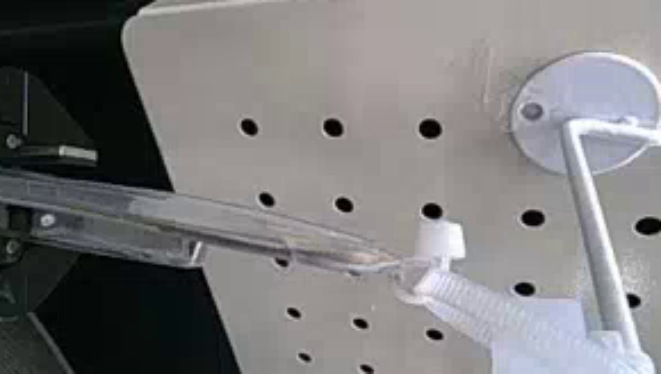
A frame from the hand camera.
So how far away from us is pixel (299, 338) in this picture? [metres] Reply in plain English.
The z-distance from the camera to pixel (299, 338) is 0.217 m.

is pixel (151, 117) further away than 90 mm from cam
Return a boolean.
True

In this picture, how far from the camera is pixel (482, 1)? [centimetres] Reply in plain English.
In camera coordinates, pixel (482, 1) has a depth of 12.3 cm.

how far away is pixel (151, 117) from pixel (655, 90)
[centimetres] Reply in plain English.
Straight-line distance, pixel (655, 90) to pixel (151, 117): 14.9 cm.

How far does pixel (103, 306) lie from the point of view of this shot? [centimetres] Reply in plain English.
Pixel (103, 306) sits 36.2 cm from the camera.

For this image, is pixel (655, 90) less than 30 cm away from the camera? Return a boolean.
True

